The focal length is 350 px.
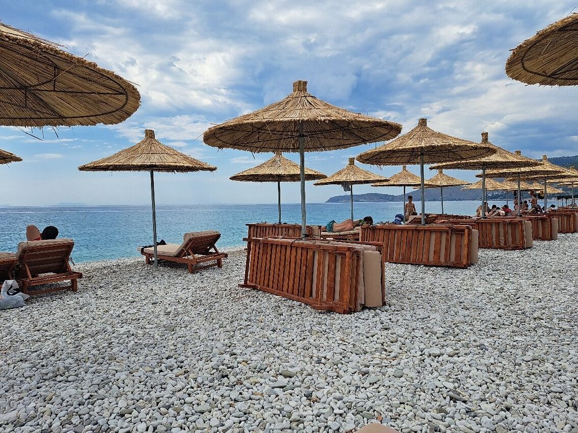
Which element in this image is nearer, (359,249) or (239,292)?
(359,249)

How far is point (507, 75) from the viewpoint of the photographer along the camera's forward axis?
3324 mm

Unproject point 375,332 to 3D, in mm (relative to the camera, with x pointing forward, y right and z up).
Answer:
(3848, 948, -1278)

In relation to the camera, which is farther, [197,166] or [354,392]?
[197,166]

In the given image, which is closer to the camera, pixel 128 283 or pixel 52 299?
pixel 52 299

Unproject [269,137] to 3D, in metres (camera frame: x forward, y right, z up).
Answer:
(6.36, -0.35, 1.44)

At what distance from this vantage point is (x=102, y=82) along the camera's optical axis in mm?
2396

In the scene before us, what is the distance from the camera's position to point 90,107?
9.39 ft

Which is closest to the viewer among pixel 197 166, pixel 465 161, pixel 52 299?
pixel 52 299

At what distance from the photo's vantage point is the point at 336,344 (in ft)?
11.7

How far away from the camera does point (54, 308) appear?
16.8ft

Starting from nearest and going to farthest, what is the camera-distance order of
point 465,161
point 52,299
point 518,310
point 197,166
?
point 518,310 → point 52,299 → point 197,166 → point 465,161

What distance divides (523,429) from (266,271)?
3.98 meters

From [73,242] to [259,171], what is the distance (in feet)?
18.5

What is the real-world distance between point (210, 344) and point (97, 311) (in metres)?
2.30

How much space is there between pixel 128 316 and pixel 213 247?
3728 mm

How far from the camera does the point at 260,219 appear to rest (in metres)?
67.4

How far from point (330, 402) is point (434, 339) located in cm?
158

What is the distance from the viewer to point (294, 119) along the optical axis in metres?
4.49

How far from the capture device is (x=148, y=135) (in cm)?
830

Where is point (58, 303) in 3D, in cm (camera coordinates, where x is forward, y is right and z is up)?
(538, -353, -133)

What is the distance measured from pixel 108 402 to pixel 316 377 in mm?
1603

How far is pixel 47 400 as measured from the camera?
2.65 metres
